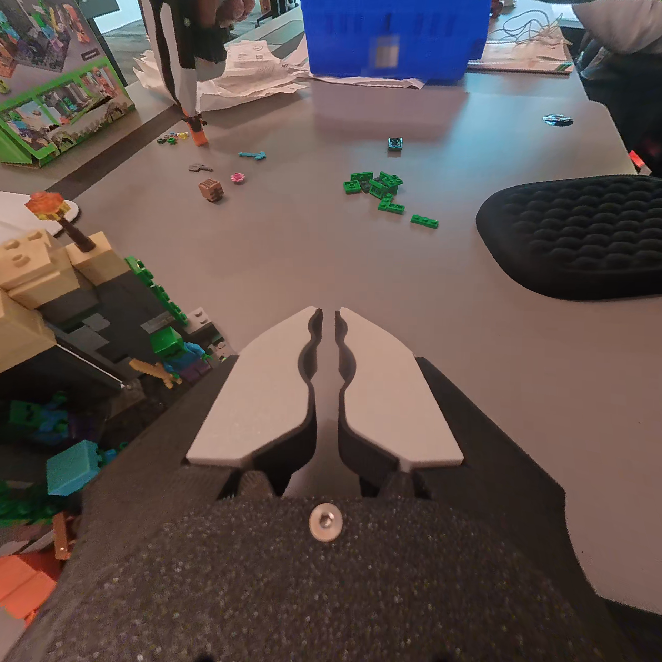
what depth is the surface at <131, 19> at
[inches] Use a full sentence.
In camera coordinates, the surface at <131, 19> has a depth of 151.1 inches.

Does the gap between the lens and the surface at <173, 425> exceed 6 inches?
No.

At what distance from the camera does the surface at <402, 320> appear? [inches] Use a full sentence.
The surface at <402, 320> lies at roughly 7.8 inches from the camera.

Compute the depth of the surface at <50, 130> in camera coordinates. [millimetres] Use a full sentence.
From the viewpoint of this photo, the surface at <50, 130> is 342 millimetres away.

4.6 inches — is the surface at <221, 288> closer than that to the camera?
No.

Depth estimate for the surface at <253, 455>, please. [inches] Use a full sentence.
The surface at <253, 455> sits 2.5 inches from the camera.

